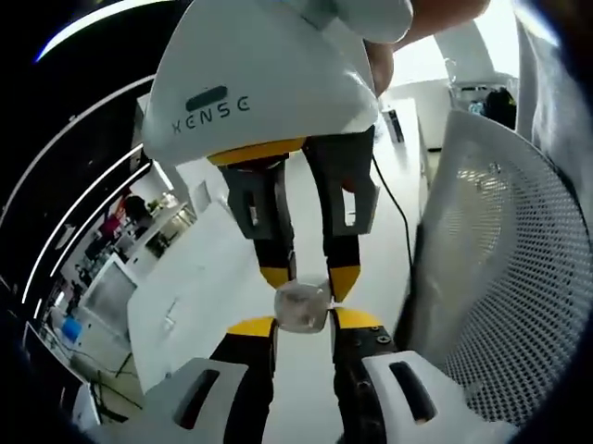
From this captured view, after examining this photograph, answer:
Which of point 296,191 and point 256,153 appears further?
point 296,191

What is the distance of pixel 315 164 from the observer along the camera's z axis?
0.308 feet

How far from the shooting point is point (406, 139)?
64.5 centimetres

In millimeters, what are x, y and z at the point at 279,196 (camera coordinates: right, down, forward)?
(-12, -14, 112)

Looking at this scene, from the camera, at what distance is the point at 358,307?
261mm

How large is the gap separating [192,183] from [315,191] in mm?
2566

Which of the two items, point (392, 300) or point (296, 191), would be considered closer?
point (392, 300)

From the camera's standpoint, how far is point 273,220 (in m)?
0.113

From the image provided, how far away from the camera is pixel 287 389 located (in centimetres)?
19.5

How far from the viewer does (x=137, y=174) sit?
404.3 centimetres

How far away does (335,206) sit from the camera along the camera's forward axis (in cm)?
10.0

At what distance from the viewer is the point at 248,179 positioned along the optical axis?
101 millimetres

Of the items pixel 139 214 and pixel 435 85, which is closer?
pixel 435 85

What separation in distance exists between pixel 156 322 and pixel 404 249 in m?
0.716

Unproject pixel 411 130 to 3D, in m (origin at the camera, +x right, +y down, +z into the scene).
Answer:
(0.485, -0.395, 0.690)

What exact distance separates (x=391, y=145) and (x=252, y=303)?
705mm

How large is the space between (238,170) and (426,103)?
7.646ft

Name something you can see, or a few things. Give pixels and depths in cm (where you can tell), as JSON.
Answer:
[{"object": "clear bottle", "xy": [302, 303]}, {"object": "white table", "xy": [199, 295], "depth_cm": 46.5}]
